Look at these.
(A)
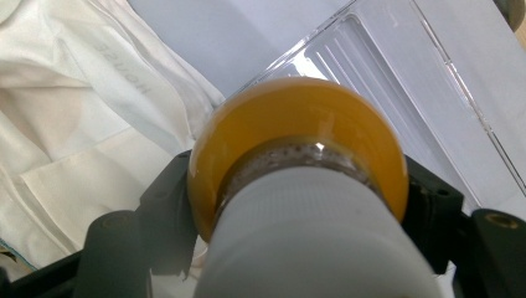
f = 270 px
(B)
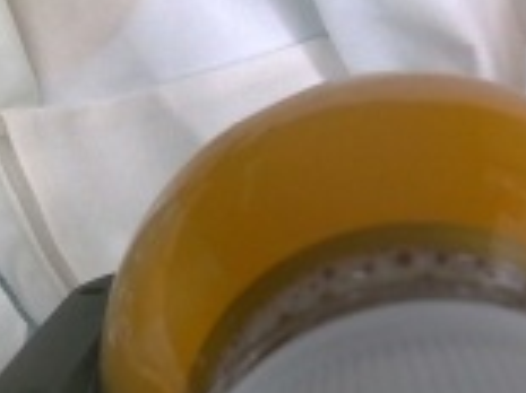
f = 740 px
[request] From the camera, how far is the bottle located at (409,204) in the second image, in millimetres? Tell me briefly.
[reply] Maybe 86 millimetres.
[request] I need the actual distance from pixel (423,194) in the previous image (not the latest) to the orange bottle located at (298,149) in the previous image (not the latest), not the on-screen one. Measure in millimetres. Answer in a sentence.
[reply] I get 40 millimetres.
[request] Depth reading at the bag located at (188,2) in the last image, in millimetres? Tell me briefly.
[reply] Looks like 309 millimetres.
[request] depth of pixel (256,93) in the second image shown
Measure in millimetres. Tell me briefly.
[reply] Close to 306 millimetres.
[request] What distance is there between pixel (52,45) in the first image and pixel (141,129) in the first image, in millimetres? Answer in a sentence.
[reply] It comes to 88 millimetres.
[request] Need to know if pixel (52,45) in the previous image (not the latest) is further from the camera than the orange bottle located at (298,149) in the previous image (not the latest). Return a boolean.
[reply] true
